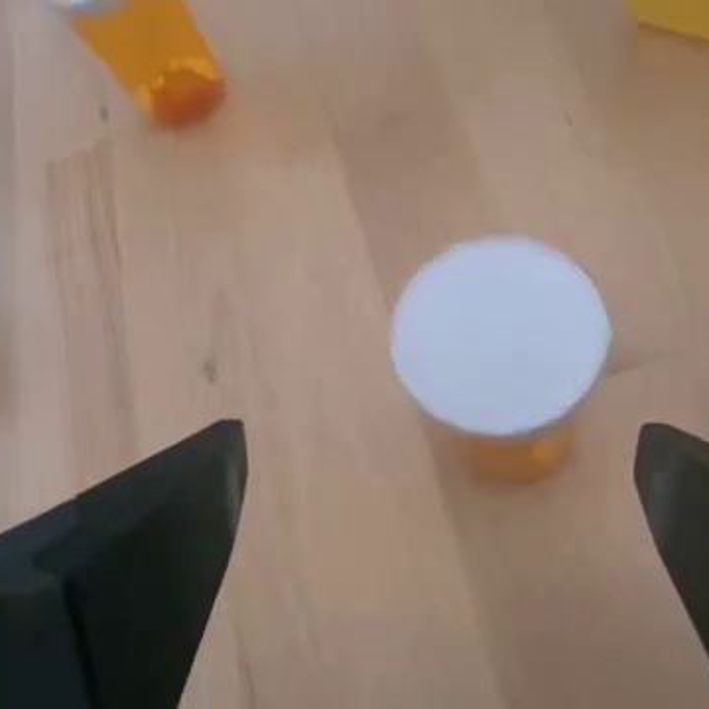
Based on the photo, is the white cap @ <501, 335> too wide to grip with fingers that open to 3in?
Answer:
No
With the bottle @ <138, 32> as the destination, does the white cap @ <501, 335> travel closer to the camera or farther from the camera?
Answer:
Farther
In this image, would the white cap @ <501, 335> be right or left of the bottle?
Answer:
Right
Image-space vertical direction of the white cap @ <501, 335> relative to the bottle: up or down?
Answer:
Down
